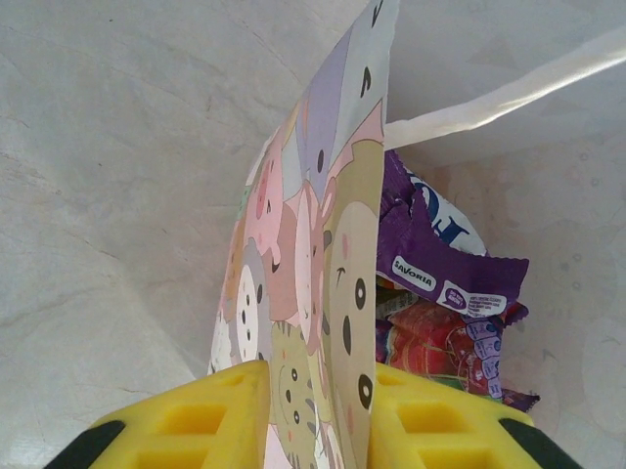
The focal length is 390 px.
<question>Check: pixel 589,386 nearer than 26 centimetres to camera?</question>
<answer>yes</answer>
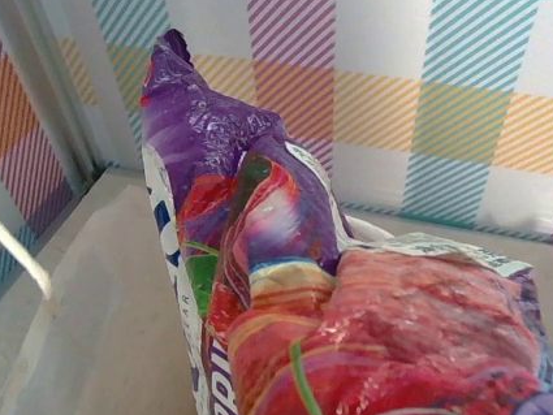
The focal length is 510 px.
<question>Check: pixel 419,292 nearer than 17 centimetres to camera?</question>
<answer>yes</answer>
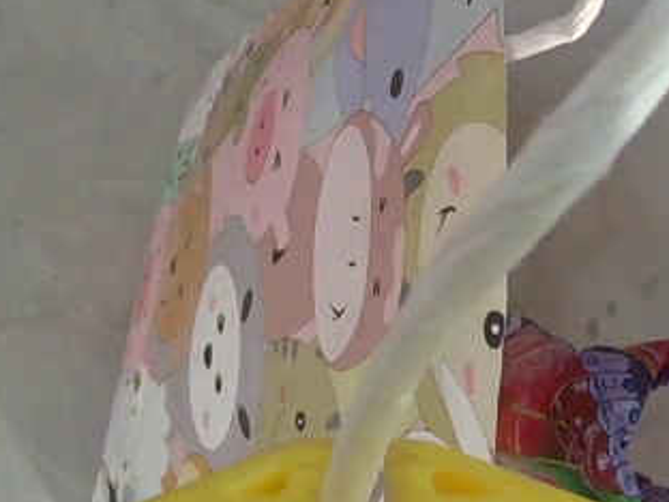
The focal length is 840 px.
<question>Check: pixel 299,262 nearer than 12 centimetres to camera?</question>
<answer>no</answer>
